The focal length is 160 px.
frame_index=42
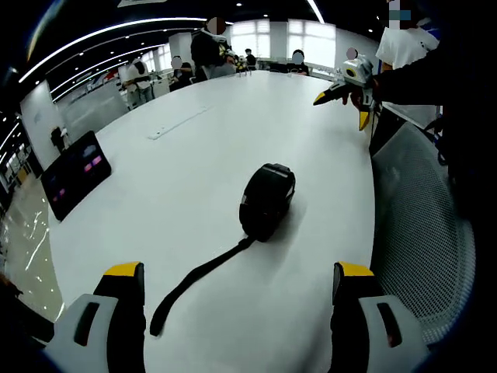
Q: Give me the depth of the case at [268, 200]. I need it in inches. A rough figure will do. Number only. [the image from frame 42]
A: 7
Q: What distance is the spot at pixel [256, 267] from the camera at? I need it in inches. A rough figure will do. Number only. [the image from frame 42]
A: 7
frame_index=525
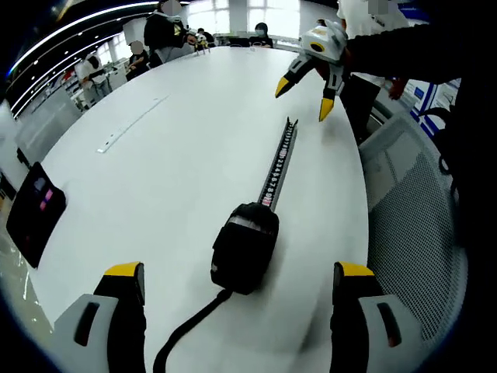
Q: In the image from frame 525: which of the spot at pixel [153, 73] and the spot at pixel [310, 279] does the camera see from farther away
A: spot at pixel [153, 73]
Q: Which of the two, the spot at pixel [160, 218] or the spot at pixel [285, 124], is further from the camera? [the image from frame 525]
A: spot at pixel [285, 124]
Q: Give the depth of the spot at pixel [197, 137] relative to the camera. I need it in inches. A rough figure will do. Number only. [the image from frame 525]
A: 12
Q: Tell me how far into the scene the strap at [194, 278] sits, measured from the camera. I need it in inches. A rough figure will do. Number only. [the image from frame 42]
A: 7
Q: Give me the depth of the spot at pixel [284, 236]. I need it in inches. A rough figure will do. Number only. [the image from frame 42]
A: 8
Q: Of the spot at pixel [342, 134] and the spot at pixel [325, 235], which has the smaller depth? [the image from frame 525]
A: spot at pixel [325, 235]
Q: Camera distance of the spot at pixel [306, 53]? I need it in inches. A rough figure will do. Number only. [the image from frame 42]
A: 138
